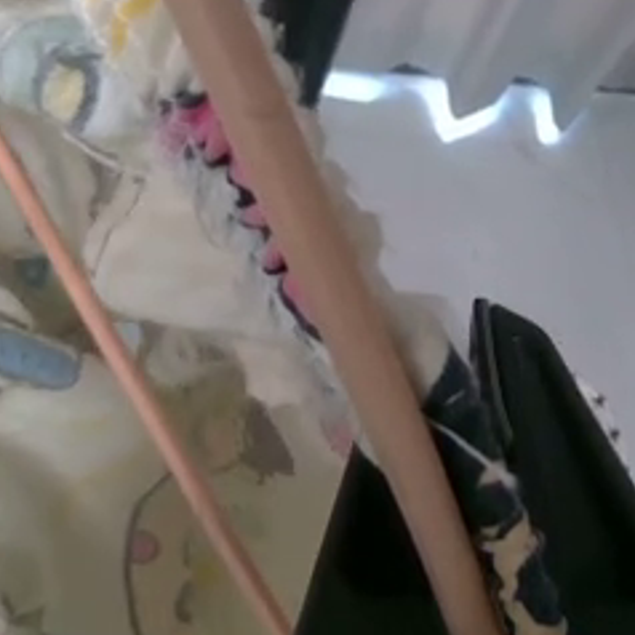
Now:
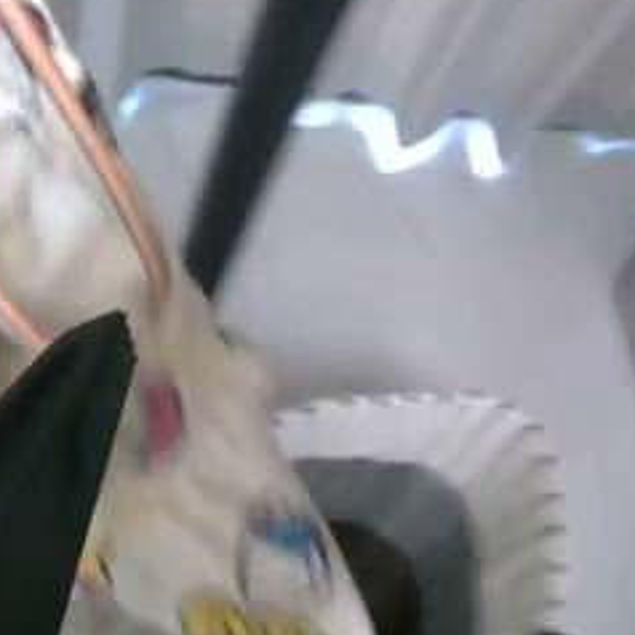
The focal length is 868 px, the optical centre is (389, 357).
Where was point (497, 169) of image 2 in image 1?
[556, 136]
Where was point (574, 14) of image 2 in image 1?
out of view
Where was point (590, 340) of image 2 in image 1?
out of view
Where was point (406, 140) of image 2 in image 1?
[462, 109]
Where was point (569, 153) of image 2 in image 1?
[634, 114]
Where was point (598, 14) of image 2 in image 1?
out of view
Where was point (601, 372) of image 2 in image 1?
out of view
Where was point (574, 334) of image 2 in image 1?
out of view
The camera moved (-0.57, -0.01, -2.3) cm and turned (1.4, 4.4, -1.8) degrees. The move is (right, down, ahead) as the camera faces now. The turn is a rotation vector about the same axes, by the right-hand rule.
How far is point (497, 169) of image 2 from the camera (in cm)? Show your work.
In image 1: (556, 136)
Lens distortion: small
Corrected for the turn = (556, 136) rotated by (-1.4, -4.4, 1.8) degrees = (493, 165)
Disparity in x = 493 - 497 = -4 px, too small to triangulate
Depth ≈ 151.4 cm
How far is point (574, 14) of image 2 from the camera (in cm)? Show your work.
In image 1: out of view, so can't triangulate
Depth ≈ 127.7 cm
